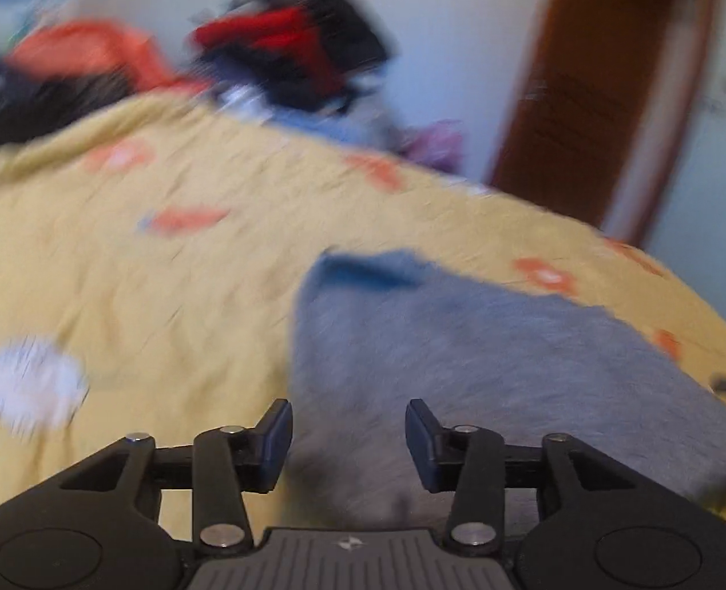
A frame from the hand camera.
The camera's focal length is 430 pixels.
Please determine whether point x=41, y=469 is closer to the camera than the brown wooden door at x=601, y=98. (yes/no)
yes
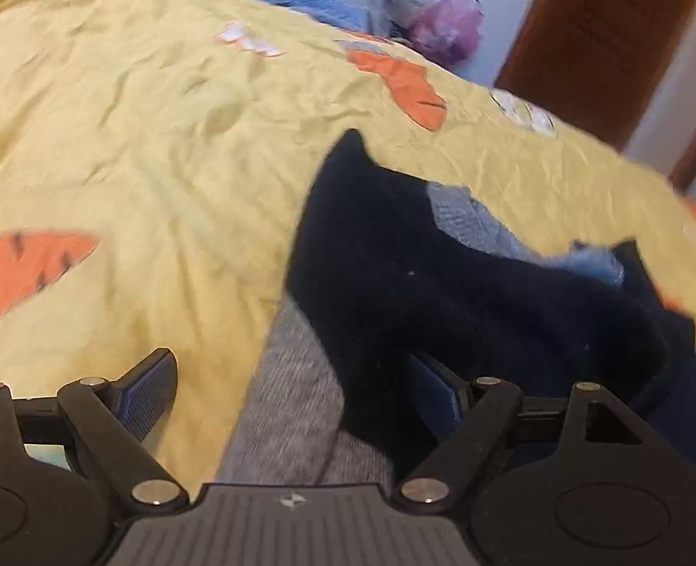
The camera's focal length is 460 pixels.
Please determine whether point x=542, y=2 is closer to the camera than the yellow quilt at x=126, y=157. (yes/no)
no
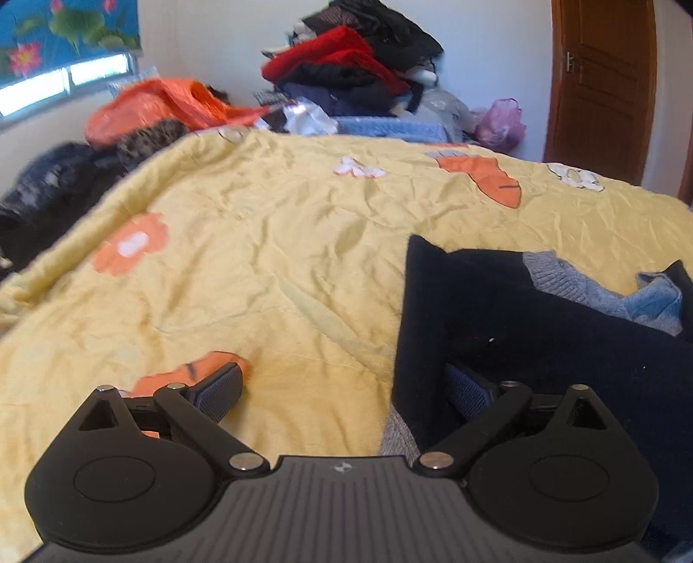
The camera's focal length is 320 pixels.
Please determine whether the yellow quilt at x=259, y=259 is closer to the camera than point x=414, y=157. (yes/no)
yes
